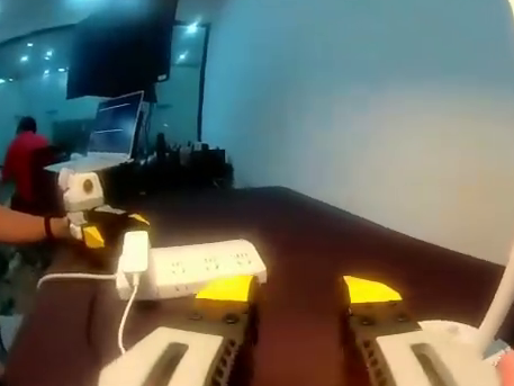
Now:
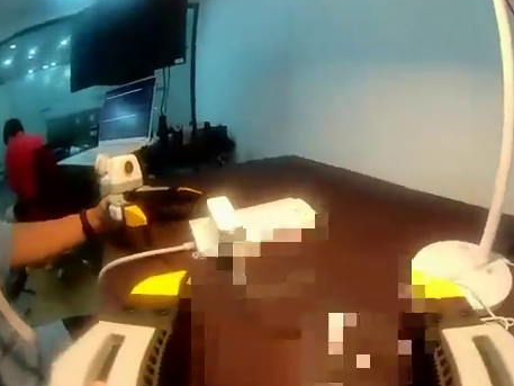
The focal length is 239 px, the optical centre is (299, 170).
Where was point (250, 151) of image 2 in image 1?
[246, 178]
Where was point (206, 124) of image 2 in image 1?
[203, 146]
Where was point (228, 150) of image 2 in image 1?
[225, 175]
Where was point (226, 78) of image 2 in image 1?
[230, 100]
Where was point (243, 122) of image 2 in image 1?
[244, 148]
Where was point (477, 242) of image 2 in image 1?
[479, 319]
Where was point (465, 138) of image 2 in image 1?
[476, 176]
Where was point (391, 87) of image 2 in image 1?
[390, 112]
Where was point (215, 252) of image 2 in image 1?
[131, 294]
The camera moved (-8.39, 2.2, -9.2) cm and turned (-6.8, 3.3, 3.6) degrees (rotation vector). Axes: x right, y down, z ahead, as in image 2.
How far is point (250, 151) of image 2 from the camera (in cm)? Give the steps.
Match in image 1: (246, 178)
Lens distortion: small
With the camera's turn undone = (246, 178) rotated by (6.8, -3.3, -3.6) degrees = (231, 153)
Parallax in x = 231 - 250 = -19 px
Pixels from centre = 231 - 299 = -68 px
Depth = (focal length * move right - pixels from centre * move ahead) / parallax = (239 * (-8.39) - (-68) * (-9.2)) / (-19) = (-2005.21 - 625.6) / (-19) = -2630.81 / (-19) = 138.5 cm
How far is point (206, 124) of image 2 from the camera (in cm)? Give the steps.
Match in image 1: (203, 146)
Lens distortion: too large to triangulate
Depth ≈ 145.9 cm
